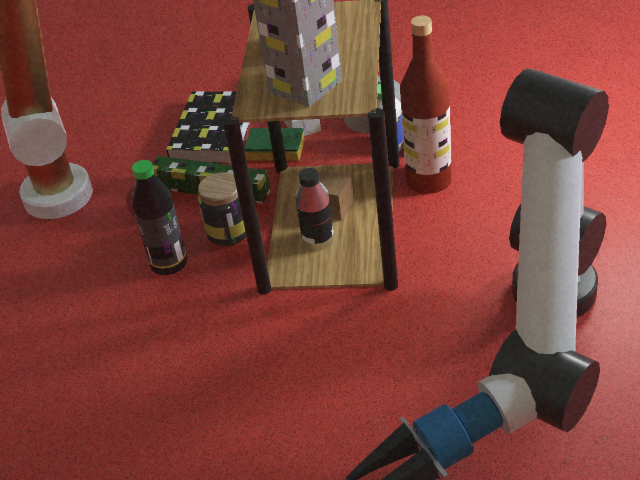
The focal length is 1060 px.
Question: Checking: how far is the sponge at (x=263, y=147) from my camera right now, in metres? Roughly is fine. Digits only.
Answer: 1.8

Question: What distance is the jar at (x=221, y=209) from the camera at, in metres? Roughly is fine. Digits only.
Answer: 1.6

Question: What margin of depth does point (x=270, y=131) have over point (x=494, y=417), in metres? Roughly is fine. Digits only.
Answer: 0.5

